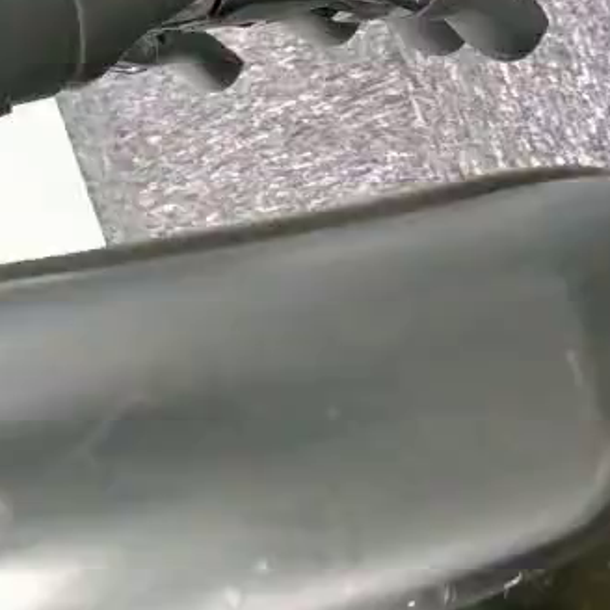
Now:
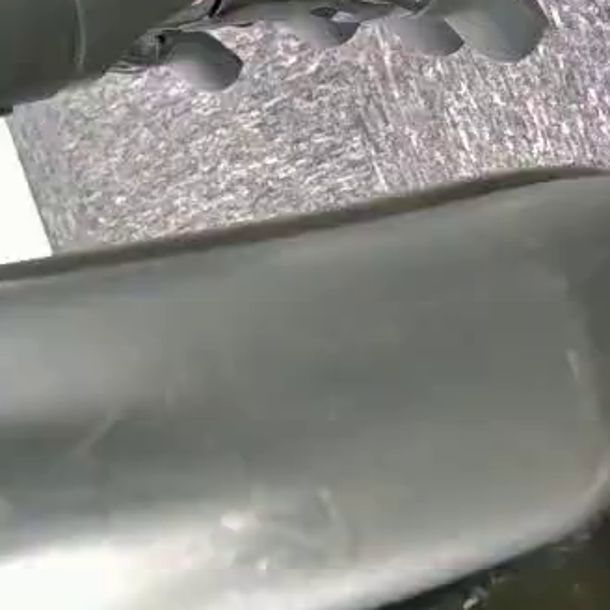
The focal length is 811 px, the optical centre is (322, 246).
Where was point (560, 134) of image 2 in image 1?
[607, 66]
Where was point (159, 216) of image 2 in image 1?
[192, 156]
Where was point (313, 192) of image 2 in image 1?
[349, 129]
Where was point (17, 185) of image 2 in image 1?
[52, 125]
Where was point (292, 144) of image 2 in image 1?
[328, 79]
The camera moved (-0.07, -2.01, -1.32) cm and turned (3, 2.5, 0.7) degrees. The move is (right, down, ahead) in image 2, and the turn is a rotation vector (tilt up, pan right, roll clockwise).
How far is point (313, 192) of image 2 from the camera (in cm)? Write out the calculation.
In image 1: (349, 129)
Lens distortion: small
Without the rotation = (349, 129) rotated by (-3, -2.5, -0.7) degrees = (312, 172)
Shift in y = 172 - 192 = -20 px
Pixels from centre = 172 - 246 = -74 px
Depth = (focal length * move down - pixels from centre * move ahead) / shift = (811 * (-2.01) - (-74) * (-1.32)) / (-20) = (-1630.11 - 97.68) / (-20) = -1727.79 / (-20) = 86.4 cm
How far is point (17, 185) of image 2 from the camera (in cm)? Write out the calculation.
In image 1: (52, 125)
Lens distortion: small
Without the rotation = (52, 125) rotated by (-3, -2.5, -0.7) degrees = (13, 170)
Shift in y = 170 - 185 = -15 px
Pixels from centre = 170 - 246 = -76 px
Depth = (focal length * move down - pixels from centre * move ahead) / shift = (811 * (-2.01) - (-76) * (-1.32)) / (-15) = (-1630.11 - 100.32) / (-15) = -1730.43 / (-15) = 115.4 cm
